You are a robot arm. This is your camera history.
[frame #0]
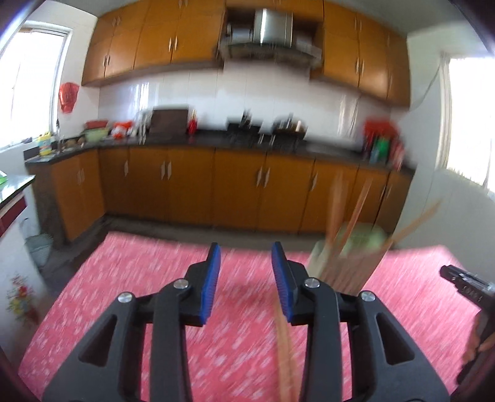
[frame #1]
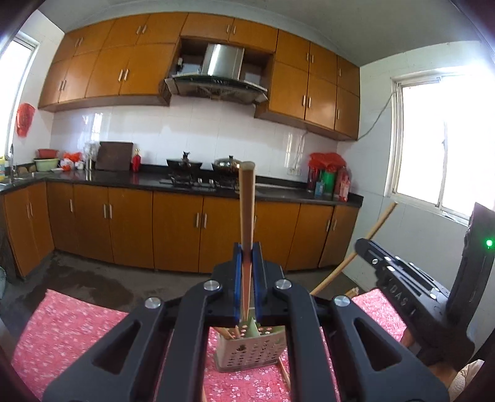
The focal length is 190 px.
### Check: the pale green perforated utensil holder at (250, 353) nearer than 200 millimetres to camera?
no

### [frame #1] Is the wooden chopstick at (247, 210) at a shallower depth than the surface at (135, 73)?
yes

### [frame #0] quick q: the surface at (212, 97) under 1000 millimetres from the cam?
no

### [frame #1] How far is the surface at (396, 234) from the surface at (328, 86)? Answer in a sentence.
The real-world distance between the surface at (396, 234) and the surface at (328, 86) is approximately 1540 millimetres.

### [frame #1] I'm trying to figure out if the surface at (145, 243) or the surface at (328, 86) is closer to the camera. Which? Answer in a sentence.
Between the surface at (145, 243) and the surface at (328, 86), the one more in the foreground is the surface at (145, 243).

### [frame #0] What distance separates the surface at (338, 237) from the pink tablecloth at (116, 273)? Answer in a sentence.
The segment joining the surface at (338, 237) and the pink tablecloth at (116, 273) has a length of 410 millimetres.

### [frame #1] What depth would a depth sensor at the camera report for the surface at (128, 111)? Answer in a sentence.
The distance between the lens and the surface at (128, 111) is 1483 millimetres.

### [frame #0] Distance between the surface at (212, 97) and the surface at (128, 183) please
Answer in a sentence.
The direct distance between the surface at (212, 97) and the surface at (128, 183) works out to 1129 millimetres.

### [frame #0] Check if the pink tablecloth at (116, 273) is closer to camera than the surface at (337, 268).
no

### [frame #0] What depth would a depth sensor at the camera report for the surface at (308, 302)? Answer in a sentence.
The camera depth at the surface at (308, 302) is 67 millimetres.

